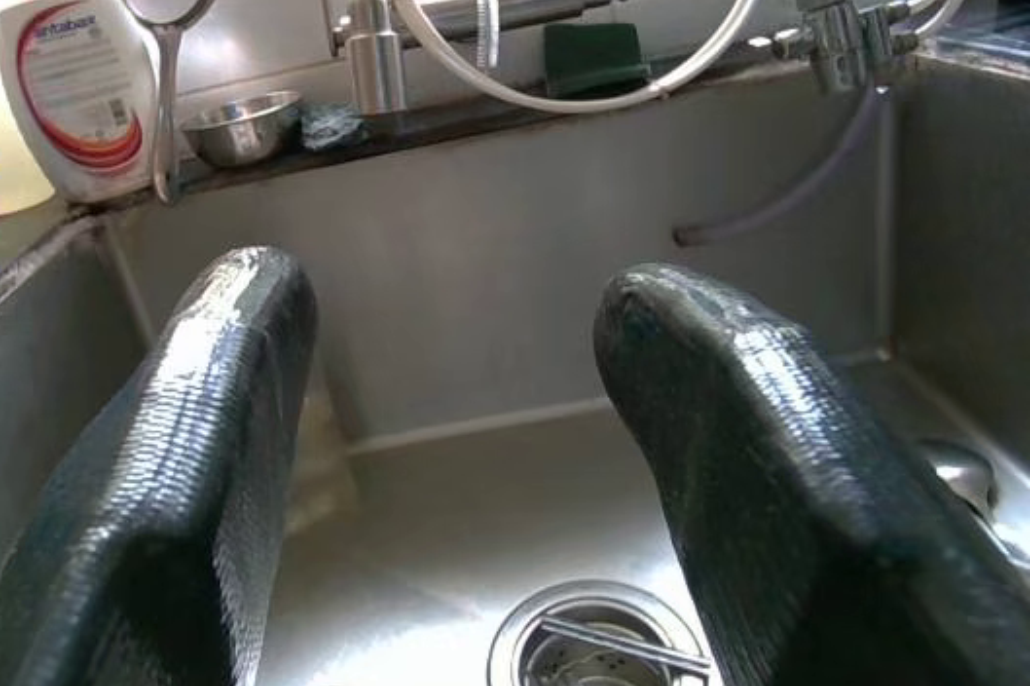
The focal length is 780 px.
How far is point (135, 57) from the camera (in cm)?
50.1
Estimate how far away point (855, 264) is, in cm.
52.7
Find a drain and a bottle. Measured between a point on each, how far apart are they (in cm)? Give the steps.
Drain: at (544, 669), depth ≈ 39.8 cm
Bottle: at (76, 65), depth ≈ 48.8 cm
Difference across the image ≈ 43.4 cm
Depth difference = 48.8 - 39.8 = 9.0 cm
Distance = sqrt(difference across the image^2 + depth difference^2) = sqrt(43.4^2 + 9.0^2) = 44.3 cm
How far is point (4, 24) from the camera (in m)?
0.478
